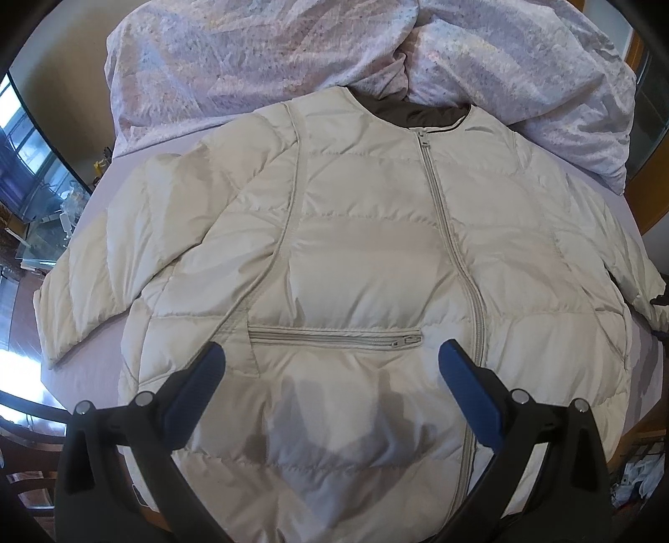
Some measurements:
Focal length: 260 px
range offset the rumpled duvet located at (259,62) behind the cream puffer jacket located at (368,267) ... 8.7 cm
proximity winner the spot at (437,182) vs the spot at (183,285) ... the spot at (183,285)
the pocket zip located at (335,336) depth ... 17.3 cm
